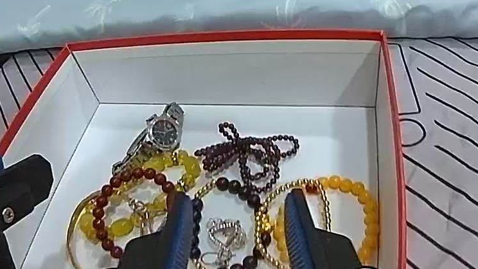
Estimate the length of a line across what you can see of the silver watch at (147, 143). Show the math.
Physical size ≈ 6.0 cm
Edge pixels: (112, 168), (183, 119)
Size in the image = √((183 - 112)² + (168 - 119)²) = 86 px
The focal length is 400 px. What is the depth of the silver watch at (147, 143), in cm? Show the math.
Depth = focal length × physical size / size in the image = 400 × 6.0 / 86 = 27.9 cm
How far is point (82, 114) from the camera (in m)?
0.300
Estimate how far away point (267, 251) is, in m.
0.207
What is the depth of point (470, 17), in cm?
27.6
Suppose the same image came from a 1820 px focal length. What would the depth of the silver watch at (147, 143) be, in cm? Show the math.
Depth = focal length × physical size / size in the image = 1820 × 6.0 / 86 = 127.0 cm
